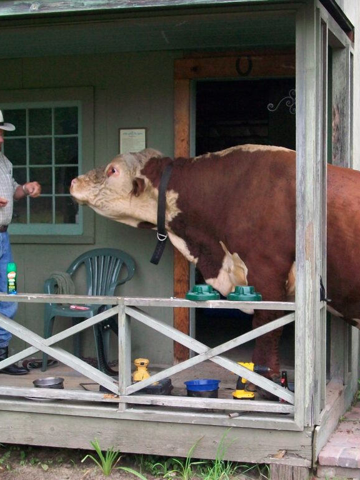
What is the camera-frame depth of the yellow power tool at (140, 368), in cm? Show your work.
Edges: (140, 357), (140, 381)
Actual span parallel to the image plane ≈ 15.9 cm
Span in the image = 381 − 357 = 24 px
Focal length ≈ 740 px
Distance from the camera = focal length × actual span ÷ span in the image = 740 × 15.9 ÷ 24 = 490.2 cm
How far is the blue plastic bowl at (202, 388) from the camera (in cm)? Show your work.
Edges: (185, 388), (219, 388)
Actual span parallel to the image plane ≈ 21.8 cm
Span in the image = 219 − 185 = 34 px
Distance from the camera = focal length × actual span ÷ span in the image = 740 × 21.8 ÷ 34 = 474.5 cm
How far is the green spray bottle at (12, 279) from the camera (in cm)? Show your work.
Edges: (11, 261), (12, 294)
Actual span parallel to the image plane ≈ 23.5 cm
Span in the image = √((12 − 11)² + (294 − 261)²) = 33 px
Distance from the camera = focal length × actual span ÷ span in the image = 740 × 23.5 ÷ 33 = 527.0 cm
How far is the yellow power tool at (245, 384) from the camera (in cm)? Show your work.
Edges: (252, 362), (245, 399)
Actual span parallel to the image plane ≈ 24.4 cm
Span in the image = √((252 − 245)² + (399 − 362)²) = 38 px
Distance from the camera = focal length × actual span ÷ span in the image = 740 × 24.4 ÷ 38 = 475.2 cm
